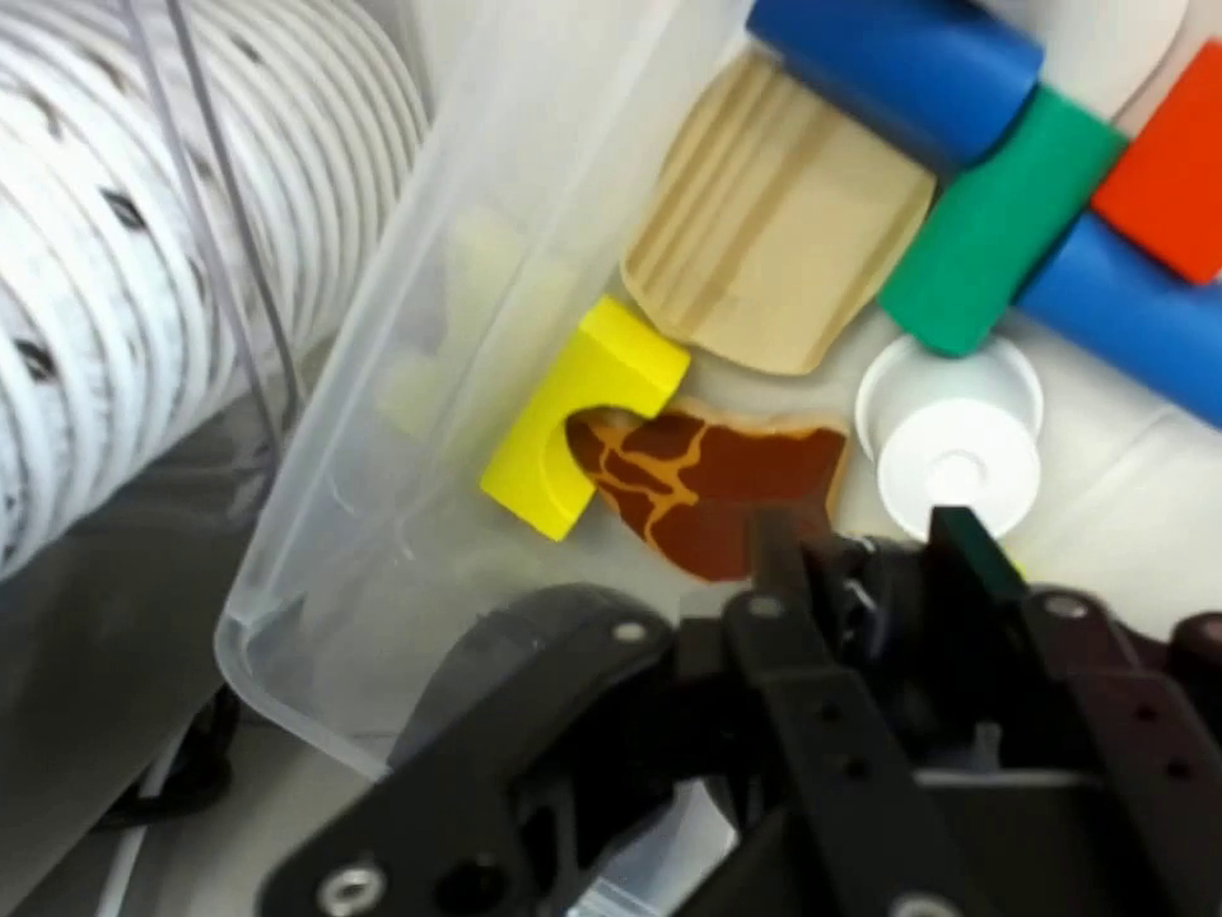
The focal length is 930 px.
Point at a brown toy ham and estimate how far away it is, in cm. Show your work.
Position in the image: (688, 469)
Endpoints: (588, 474), (830, 511)
Span in pixels = √((830 - 588)² + (511 - 474)²) = 245 px
Real span ≈ 7.0 cm
Distance = focal length · real span / span in pixels = 930 · 7.0 / 245 = 26.6 cm
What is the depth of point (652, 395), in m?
0.244
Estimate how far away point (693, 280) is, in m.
0.251
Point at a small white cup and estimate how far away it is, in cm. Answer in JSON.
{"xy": [948, 412], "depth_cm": 22.0}
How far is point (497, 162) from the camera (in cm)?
26.3
